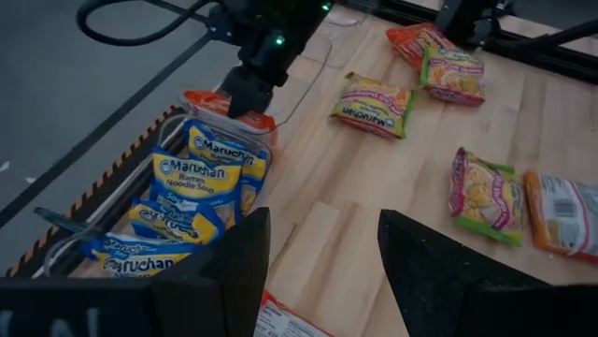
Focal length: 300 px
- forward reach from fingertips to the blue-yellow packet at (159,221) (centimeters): 22
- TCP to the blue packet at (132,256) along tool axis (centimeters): 18
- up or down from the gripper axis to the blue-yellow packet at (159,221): down
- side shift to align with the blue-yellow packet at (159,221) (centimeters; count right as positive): -18
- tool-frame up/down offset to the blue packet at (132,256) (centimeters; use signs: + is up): -14
